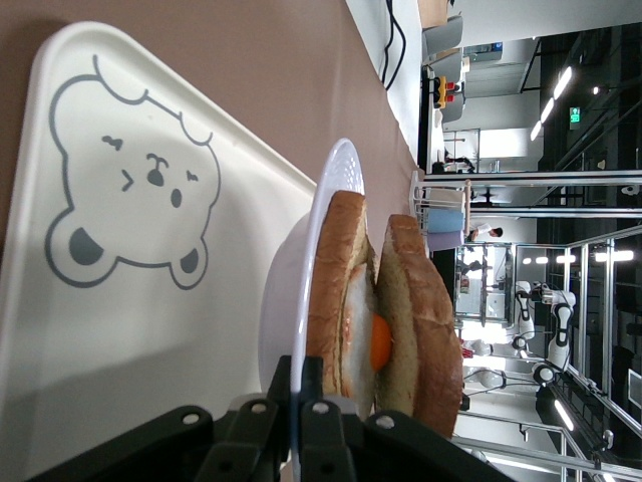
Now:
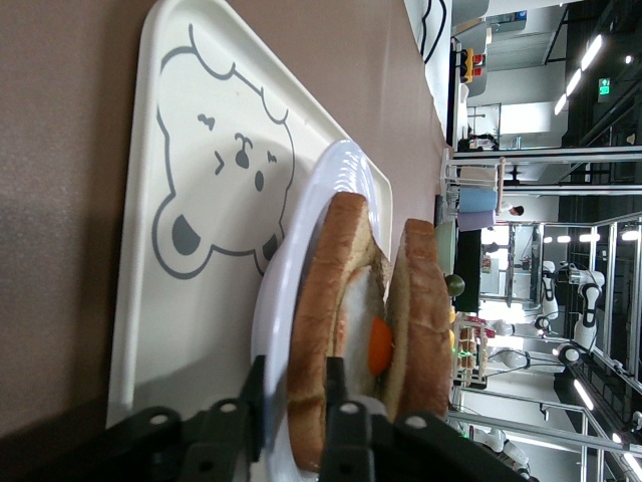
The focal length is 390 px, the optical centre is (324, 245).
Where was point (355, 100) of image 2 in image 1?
[298, 124]
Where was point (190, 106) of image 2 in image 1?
[93, 129]
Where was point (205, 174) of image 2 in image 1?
[110, 190]
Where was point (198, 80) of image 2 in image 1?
[103, 105]
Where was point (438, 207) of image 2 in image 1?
hidden
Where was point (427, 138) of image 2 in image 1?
[392, 160]
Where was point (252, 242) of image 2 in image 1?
[167, 255]
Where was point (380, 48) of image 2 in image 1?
[330, 76]
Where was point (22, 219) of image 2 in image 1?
out of view
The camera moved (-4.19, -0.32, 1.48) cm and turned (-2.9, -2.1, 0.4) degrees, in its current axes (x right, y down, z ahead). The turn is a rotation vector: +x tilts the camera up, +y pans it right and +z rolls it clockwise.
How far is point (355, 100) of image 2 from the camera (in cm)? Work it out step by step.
Same point in image 1: (298, 124)
Lens distortion: small
Without the rotation = (298, 124) rotated by (2.9, 2.1, -0.4) degrees = (311, 102)
Disparity in x = 311 - 355 = -44 px
Pixels from centre = 311 - 324 = -13 px
Depth = (focal length × move right - pixels from centre × move ahead) / disparity = (390 × (-4.19) - (-13) × 1.48) / (-44) = (-1634.1 - (-19.24)) / (-44) = -1614.86 / (-44) = 36.7 cm
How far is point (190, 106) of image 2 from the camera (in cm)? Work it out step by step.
Same point in image 1: (93, 129)
Lens distortion: small
Without the rotation = (93, 129) rotated by (2.9, 2.1, -0.4) degrees = (108, 111)
Disparity in x = 108 - 190 = -82 px
Pixels from centre = 108 - 324 = -216 px
Depth = (focal length × move right - pixels from centre × move ahead) / disparity = (390 × (-4.19) - (-216) × 1.48) / (-82) = (-1634.1 - (-319.68)) / (-82) = -1314.42 / (-82) = 16.0 cm
